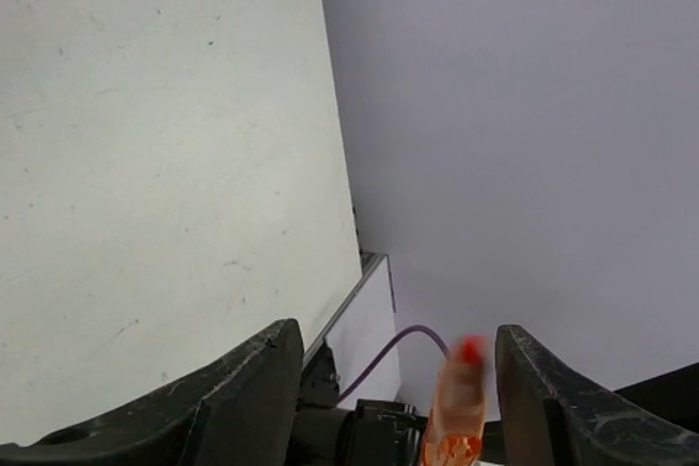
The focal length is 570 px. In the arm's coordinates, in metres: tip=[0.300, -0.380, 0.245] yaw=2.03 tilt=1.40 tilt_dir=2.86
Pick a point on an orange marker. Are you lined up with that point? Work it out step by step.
Orange marker: pixel (452, 441)
Where the gripper would land if lowered straight down: left of the picture
Error right in the picture ≈ 0.019 m
Error up in the picture ≈ -0.034 m
Picture right, in the arm's axes = (cos(yaw), sin(yaw)) = (cos(2.03), sin(2.03)) = (-0.443, 0.896)
Picture up, in the arm's axes = (-sin(yaw), cos(yaw)) = (-0.896, -0.443)
Move = error right * picture right + error up * picture up = 0.019 * (-0.443, 0.896) + (-0.034) * (-0.896, -0.443) = (0.022, 0.032) m
New position = tip + move = (0.300, -0.380) + (0.022, 0.032) = (0.322, -0.348) m
Length of the move = sqrt(0.022^2 + 0.032^2) = 0.039 m
Lined up (within 0.02 m)? 0.039 >= 0.02, so no
